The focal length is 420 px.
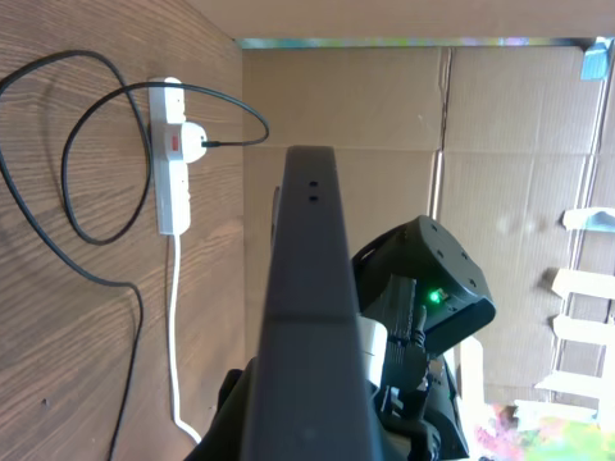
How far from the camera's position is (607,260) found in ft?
3.061

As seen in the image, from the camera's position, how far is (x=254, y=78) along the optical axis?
3.092 ft

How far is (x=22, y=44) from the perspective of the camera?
31.2cm

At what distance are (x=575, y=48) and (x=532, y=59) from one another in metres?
0.079

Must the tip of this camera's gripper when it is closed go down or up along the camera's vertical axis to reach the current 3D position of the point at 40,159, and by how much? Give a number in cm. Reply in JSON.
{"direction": "up", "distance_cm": 9.4}

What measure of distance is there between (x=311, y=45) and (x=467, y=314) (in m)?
0.805

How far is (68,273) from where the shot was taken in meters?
0.380

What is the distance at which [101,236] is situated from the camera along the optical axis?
0.429 meters

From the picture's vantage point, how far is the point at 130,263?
0.491 m

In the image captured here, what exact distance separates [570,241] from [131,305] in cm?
90.4

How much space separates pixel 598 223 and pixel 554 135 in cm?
21.4

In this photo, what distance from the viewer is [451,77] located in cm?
89.3

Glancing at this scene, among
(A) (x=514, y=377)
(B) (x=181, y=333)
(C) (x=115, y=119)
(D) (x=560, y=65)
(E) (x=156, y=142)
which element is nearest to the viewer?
(C) (x=115, y=119)

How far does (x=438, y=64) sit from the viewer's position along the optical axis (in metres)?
0.891

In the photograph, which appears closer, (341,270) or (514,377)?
(341,270)

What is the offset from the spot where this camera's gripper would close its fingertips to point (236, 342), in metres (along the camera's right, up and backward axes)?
(-0.163, -0.231, -0.883)

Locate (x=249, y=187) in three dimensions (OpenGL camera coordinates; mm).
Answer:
(-141, 103, -994)

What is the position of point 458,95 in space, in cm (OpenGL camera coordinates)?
(31.7, 28.6, -89.9)

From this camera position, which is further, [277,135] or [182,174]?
[277,135]

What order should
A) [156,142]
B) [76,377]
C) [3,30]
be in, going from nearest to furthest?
1. [3,30]
2. [76,377]
3. [156,142]

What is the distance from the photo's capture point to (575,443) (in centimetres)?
103.6

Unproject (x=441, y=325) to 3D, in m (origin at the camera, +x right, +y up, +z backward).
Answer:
(0.079, -0.056, -0.250)

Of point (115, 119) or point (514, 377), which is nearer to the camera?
point (115, 119)

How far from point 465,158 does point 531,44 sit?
0.251 meters

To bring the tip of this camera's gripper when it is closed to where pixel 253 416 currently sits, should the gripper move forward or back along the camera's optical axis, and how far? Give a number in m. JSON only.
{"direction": "back", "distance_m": 0.040}

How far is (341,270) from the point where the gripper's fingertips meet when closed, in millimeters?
31

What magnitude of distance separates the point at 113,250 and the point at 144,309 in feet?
0.363
